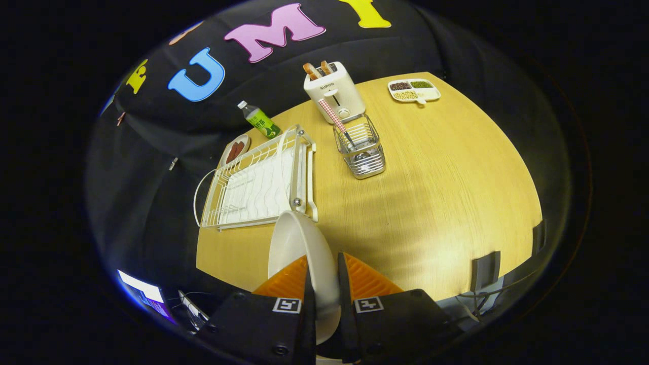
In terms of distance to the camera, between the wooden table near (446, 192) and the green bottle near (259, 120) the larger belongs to the green bottle.
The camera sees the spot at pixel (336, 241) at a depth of 30.0 cm.
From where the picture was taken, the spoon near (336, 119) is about 29.4 cm away.
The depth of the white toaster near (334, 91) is 32.8 cm.
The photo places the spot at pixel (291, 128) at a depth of 36.7 cm.
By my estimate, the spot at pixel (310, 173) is 39.4 cm from the camera.
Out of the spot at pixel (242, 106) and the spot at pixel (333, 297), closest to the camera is the spot at pixel (333, 297).
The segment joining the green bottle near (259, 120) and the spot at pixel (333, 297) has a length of 56.9 cm.
